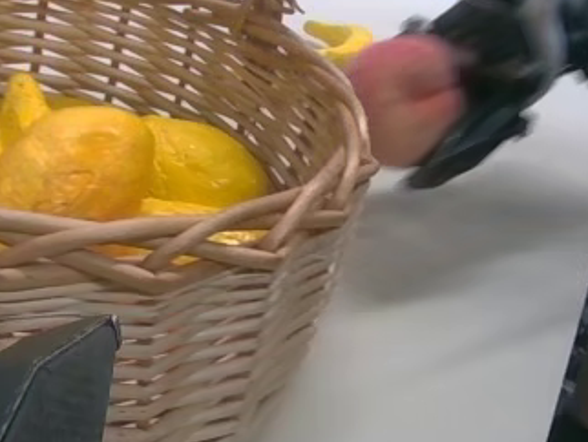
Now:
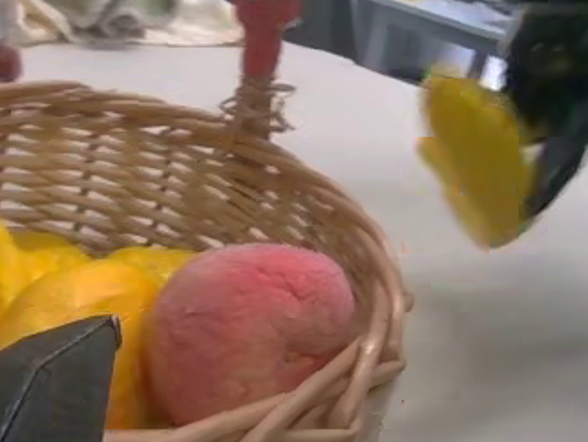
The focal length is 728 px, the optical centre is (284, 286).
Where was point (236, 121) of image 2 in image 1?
[248, 0]
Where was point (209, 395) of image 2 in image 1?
hidden
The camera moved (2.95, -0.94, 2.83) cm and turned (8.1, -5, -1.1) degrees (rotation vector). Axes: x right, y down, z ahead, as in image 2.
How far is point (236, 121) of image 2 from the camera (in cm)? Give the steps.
Same point in image 1: (248, 0)
Lens distortion: small
Corrected for the turn = (248, 0) rotated by (-8.1, 5, 1.1) degrees = (316, 113)
Parallax in x = 316 - 236 = 80 px
Pixels from centre = 316 - 284 = 32 px
Depth = (focal length × move right - pixels from centre × move ahead) / parallax = (728 × 2.95 - 32 × 2.83) / 80 = (2147.6 - 90.56) / 80 = 2057.04 / 80 = 25.7 cm
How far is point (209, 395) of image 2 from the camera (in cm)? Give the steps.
Same point in image 1: hidden, so can't triangulate
Depth by eye ≈ 18.0 cm
